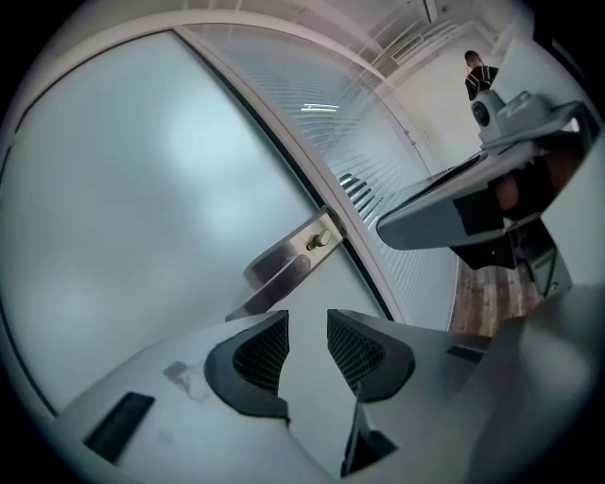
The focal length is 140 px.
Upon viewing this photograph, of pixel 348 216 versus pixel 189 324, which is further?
pixel 348 216

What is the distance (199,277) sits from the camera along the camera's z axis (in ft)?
0.543

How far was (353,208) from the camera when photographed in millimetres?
271

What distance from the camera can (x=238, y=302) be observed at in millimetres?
184

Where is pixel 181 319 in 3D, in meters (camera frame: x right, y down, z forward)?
(-0.165, 0.106, 0.143)

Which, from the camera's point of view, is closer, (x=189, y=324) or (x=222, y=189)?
(x=189, y=324)

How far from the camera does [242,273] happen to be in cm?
19.4

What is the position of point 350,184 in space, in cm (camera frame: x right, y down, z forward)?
(11.3, -14.1, 33.1)

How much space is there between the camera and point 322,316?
24.5 cm

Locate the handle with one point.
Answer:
(284, 266)

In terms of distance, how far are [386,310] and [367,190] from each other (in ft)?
1.027

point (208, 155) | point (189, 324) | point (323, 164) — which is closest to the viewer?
point (189, 324)

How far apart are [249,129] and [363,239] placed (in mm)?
316

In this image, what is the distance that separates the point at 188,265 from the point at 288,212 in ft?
0.569

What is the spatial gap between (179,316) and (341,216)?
300 mm

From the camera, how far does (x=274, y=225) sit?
22.7 centimetres

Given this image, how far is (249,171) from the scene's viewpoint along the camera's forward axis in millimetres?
220

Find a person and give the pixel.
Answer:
(481,71)

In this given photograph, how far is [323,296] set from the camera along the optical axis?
24.9 cm
